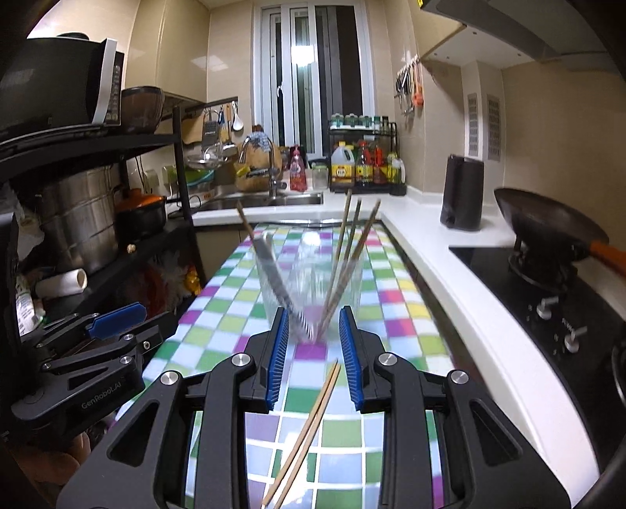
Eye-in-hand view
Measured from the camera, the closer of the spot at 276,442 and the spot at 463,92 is the spot at 276,442.
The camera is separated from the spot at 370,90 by 1227 mm.
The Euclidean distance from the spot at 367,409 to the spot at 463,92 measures 1249 mm.
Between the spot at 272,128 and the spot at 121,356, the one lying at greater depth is the spot at 272,128.
